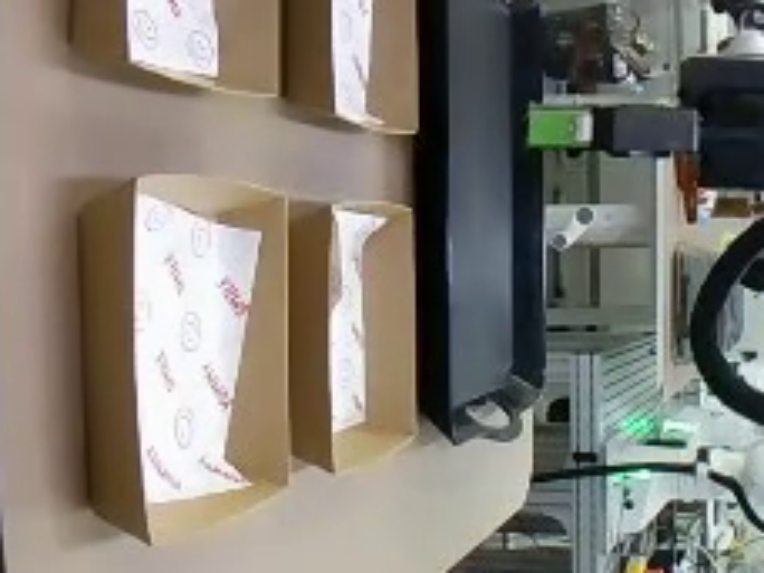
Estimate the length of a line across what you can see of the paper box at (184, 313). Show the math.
Physical size ≈ 15.8 cm
Edge pixels: (183, 175), (187, 533)
Apparent size = √((187 - 183)² + (533 - 175)²) = 358 px
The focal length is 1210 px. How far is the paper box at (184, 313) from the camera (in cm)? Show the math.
Depth = focal length · physical size / apparent size = 1210 · 15.8 / 358 = 53.4 cm
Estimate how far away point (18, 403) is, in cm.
41.7
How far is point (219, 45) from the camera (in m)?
0.539
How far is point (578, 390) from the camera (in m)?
2.557
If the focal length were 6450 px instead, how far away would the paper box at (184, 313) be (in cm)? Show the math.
Depth = focal length · physical size / apparent size = 6450 · 15.8 / 358 = 284.7 cm
